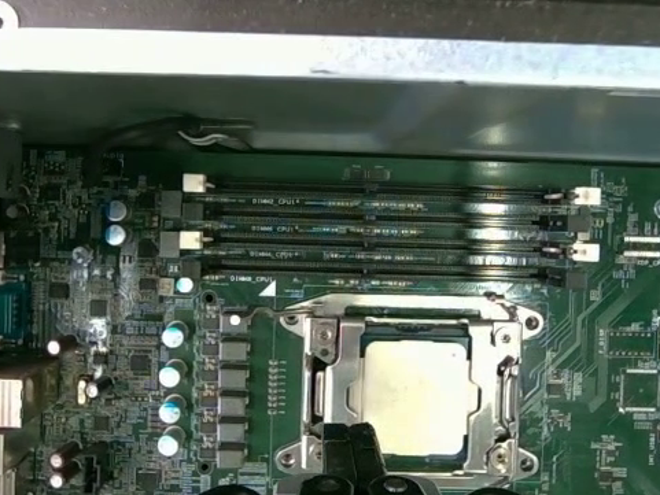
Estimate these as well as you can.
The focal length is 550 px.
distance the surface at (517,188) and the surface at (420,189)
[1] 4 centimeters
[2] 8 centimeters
1

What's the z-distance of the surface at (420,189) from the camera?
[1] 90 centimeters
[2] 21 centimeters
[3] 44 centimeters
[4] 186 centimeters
2

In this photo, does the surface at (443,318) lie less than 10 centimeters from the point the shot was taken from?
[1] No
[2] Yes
1

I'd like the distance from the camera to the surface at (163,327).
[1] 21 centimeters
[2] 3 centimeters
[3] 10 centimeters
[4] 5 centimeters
1

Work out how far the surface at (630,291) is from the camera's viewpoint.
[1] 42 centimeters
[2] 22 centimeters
2

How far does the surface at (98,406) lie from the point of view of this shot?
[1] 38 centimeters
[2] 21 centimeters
2

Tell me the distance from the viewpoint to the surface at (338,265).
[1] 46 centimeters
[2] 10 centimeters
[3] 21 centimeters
3

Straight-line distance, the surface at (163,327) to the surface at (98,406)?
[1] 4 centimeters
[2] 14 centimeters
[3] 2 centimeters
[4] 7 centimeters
1

